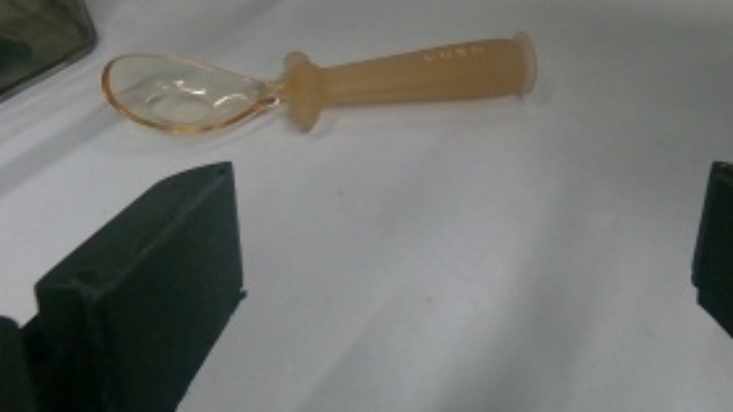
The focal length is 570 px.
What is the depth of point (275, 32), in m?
0.204
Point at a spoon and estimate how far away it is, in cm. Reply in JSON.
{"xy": [181, 95], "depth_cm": 17.9}
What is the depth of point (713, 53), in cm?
22.7
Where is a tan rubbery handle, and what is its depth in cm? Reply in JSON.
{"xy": [473, 69], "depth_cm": 18.5}
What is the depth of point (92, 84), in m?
0.178
